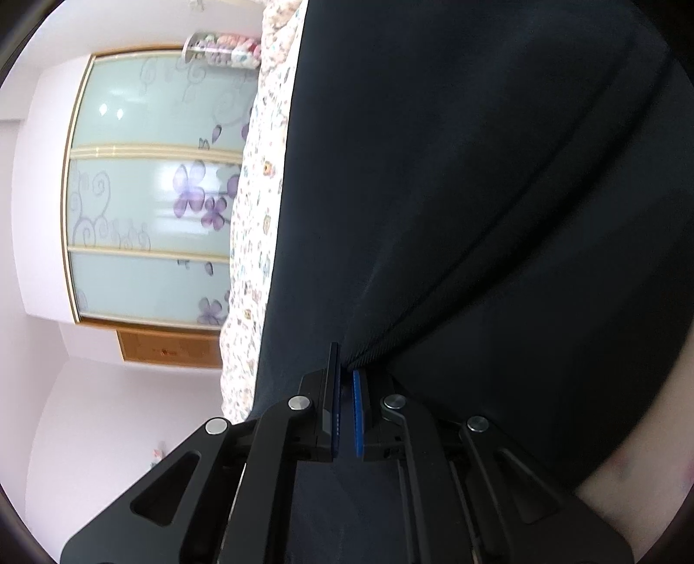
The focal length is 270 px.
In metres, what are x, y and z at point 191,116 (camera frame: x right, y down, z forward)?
(-1.199, -1.288, 1.514)

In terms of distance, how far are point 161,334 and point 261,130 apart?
2.320m

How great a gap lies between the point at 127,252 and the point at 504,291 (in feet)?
8.490

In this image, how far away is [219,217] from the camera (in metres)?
1.987

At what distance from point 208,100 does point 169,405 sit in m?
3.186

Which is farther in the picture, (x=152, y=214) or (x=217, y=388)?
(x=217, y=388)

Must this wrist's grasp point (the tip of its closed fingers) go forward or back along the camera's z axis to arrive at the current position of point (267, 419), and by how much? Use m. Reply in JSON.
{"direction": "back", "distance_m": 0.058}

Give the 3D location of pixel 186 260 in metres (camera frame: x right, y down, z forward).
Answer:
(-1.384, -0.199, 2.022)

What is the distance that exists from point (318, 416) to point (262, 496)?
0.116 ft

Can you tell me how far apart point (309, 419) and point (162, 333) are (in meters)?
2.775

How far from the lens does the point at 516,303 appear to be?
0.279ft

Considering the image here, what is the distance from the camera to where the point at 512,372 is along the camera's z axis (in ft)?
0.271

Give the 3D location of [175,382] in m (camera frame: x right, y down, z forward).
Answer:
(-2.215, 1.287, 2.779)

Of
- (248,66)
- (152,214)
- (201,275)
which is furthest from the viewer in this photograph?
(201,275)

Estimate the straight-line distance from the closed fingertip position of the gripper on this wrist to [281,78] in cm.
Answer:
76.4

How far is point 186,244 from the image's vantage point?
1.965m

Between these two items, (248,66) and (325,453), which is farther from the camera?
(248,66)

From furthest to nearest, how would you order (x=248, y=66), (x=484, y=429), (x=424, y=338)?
1. (x=248, y=66)
2. (x=424, y=338)
3. (x=484, y=429)

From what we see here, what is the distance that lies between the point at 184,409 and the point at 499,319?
344.4cm

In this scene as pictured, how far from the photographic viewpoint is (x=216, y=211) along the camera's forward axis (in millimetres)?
1953

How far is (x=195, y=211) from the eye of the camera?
1884 mm

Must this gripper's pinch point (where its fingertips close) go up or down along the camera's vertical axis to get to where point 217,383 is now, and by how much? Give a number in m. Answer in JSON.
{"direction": "down", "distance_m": 1.278}

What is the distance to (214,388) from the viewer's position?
9.702 feet

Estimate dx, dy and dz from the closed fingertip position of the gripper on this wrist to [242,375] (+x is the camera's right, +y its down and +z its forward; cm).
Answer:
(-33.0, 25.3, 63.9)

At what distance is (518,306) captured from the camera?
8.5 cm

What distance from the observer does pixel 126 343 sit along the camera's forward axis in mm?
2516
